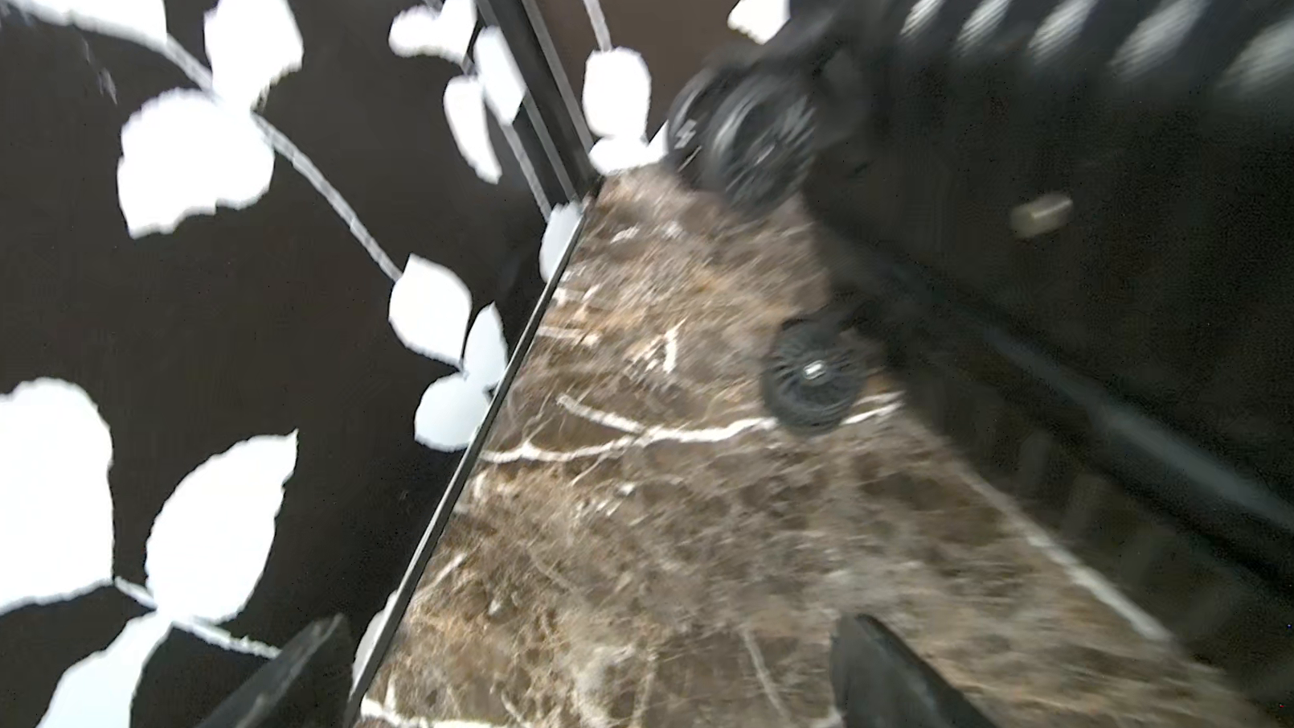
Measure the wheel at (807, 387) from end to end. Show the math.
Real size: about 5.9 cm
Endpoints: (789, 428), (835, 327)
Apparent size = sqrt((835 - 789)^2 + (428 - 327)^2) = 111 px
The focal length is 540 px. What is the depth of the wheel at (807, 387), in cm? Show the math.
Depth = focal length * real size / apparent size = 540 * 5.9 / 111 = 28.7 cm
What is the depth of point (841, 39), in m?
0.201
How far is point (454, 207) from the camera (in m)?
0.481
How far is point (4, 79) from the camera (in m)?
0.242
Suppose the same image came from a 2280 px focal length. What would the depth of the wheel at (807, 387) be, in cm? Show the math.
Depth = focal length * real size / apparent size = 2280 * 5.9 / 111 = 121.2 cm
